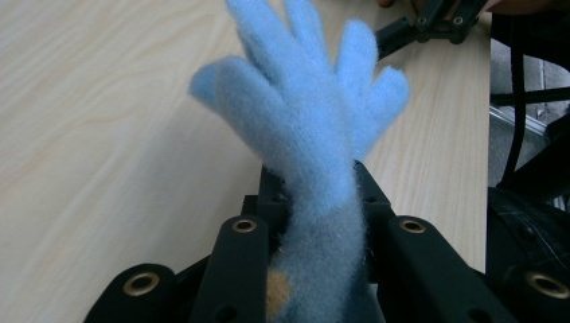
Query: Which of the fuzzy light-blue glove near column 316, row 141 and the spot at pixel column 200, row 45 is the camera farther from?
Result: spot at pixel column 200, row 45
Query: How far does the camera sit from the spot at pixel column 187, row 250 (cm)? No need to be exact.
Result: 15
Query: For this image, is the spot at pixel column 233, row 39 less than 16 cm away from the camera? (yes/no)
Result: no
